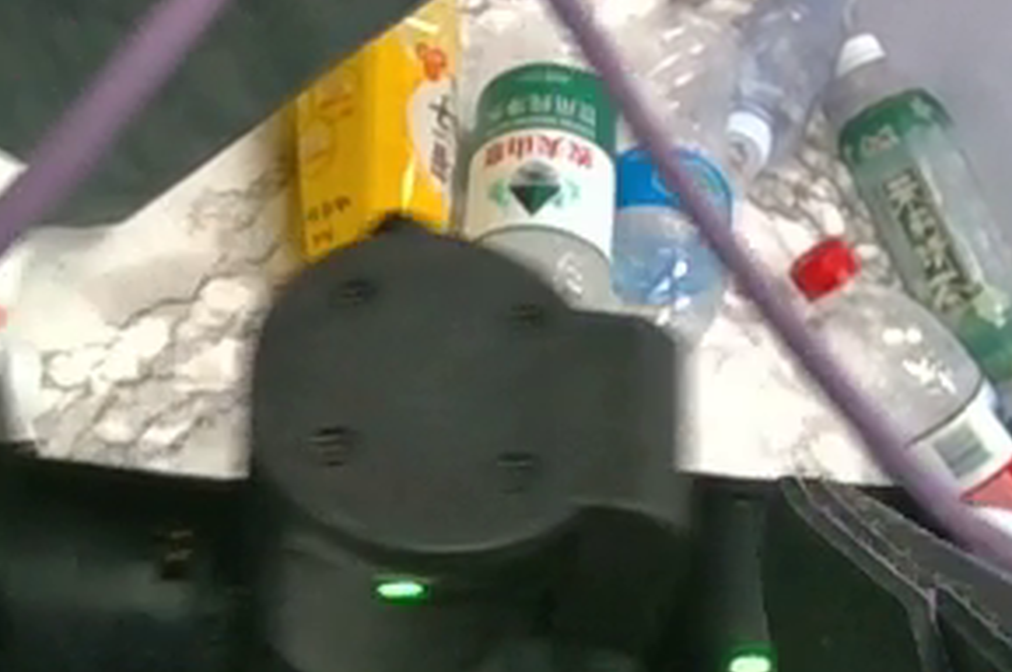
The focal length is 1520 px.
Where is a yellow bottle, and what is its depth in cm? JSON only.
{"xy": [379, 103], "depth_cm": 57.3}
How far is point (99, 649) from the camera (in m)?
0.278
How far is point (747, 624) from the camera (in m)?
0.275
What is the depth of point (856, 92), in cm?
89.1
